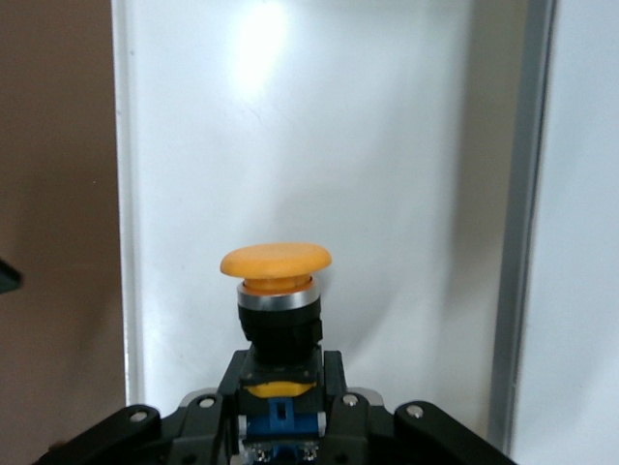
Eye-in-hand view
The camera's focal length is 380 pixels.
Euclidean distance the orange cap at (276, 261) to the white drawer floor at (387, 145) = 9.0 centimetres
Euclidean distance point (434, 136) to point (420, 133) = 0.7 centimetres
the orange cap at (276, 261) depth = 12.3 centimetres
camera-to-white drawer floor at (387, 145) distance = 18.0 centimetres
farther from camera (point (19, 353) vs point (276, 77)) = Point (19, 353)
range to point (420, 133) = 17.9 centimetres
point (563, 141) ↔ point (431, 192) distance = 6.3 centimetres
3D dist point (276, 77) to point (213, 373) = 15.1 centimetres
